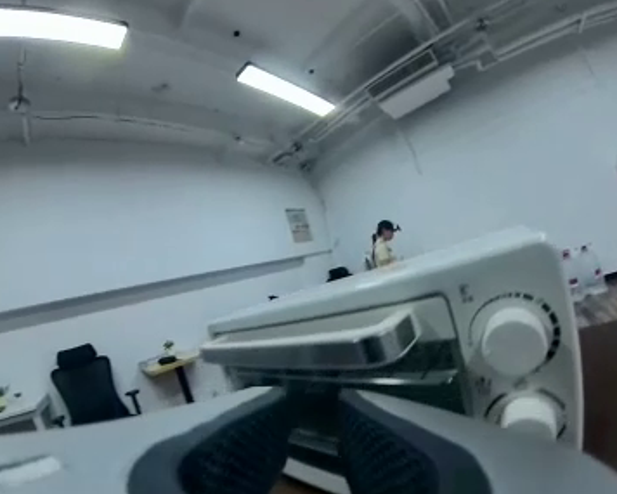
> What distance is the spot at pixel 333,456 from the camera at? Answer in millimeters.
243 mm
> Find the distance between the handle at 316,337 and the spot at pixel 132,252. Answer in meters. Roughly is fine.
2.75 m
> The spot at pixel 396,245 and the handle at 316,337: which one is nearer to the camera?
the handle at 316,337
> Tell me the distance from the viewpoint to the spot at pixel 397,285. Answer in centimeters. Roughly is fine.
17 cm
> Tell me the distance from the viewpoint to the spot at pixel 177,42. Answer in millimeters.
1807 mm
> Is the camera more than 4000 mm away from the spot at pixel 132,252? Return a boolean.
false
